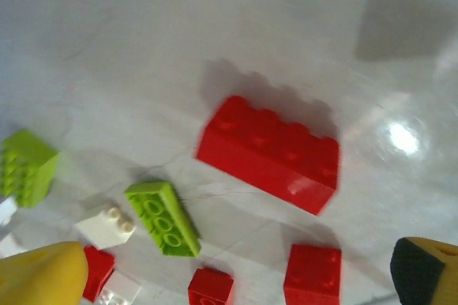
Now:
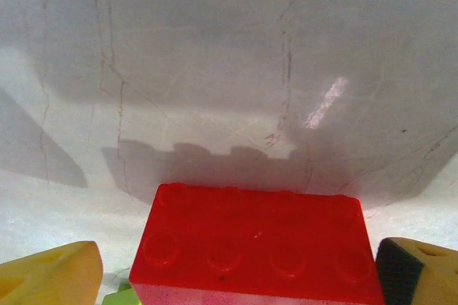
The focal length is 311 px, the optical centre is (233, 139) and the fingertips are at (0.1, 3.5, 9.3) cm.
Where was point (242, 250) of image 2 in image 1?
[269, 139]
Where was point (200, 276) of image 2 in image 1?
[244, 143]
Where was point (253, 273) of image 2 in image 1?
[272, 150]
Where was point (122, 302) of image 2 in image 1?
[146, 188]
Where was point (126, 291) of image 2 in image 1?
[150, 183]
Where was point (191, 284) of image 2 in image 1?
[239, 144]
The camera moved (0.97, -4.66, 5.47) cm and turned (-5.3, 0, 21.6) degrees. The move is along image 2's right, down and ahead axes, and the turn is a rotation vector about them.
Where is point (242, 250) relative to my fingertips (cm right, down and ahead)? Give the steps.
In image 1: (269, 139)
Lens distortion: small
With the camera's turn undone = (269, 139) rotated by (5.3, 0, -21.6) degrees = (261, 97)
Disparity in y = 97 - 250 = -153 px
Pixels from centre = 97 - 139 = -42 px
Depth = (focal length · move down - pixels from centre · move ahead) / disparity = (311 · (-4.66) - (-42) · 5.47) / (-153) = (-1449.26 - (-229.74)) / (-153) = -1219.52 / (-153) = 8.0 cm
Right of the camera = (x - centre x) · depth / focal length = (242 - 233) · 8.0 / 311 = 0.2 cm
Down from the camera = (y - centre y) · depth / focal length = (250 - 139) · 8.0 / 311 = 2.9 cm
From the fingertips = (right, down, depth) - fingertips = (0.2, 2.9, 8.0) - (0.1, 3.5, 9.3) = (0.1, -0.6, -1.3) cm
If I closed now, would that point be between the fingertips? maybe
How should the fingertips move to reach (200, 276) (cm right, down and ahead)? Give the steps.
In image 1: (244, 143)
Lens distortion: small
With the camera's turn undone = (244, 143) rotated by (5.3, 0, -21.6) degrees = (239, 111)
Disparity in y = 111 - 276 = -165 px
Pixels from centre = 111 - 139 = -28 px
Depth = (focal length · move down - pixels from centre · move ahead) / disparity = (311 · (-4.66) - (-28) · 5.47) / (-165) = (-1449.26 - (-153.16)) / (-165) = -1296.1 / (-165) = 7.9 cm
Right of the camera = (x - centre x) · depth / focal length = (200 - 233) · 7.9 / 311 = -0.8 cm
Down from the camera = (y - centre y) · depth / focal length = (276 - 139) · 7.9 / 311 = 3.5 cm
From the fingertips = (right, down, depth) - fingertips = (-0.8, 3.5, 7.9) - (0.1, 3.5, 9.3) = (-0.9, 0.0, -1.4) cm
If I closed now, would that point be between the fingertips? yes
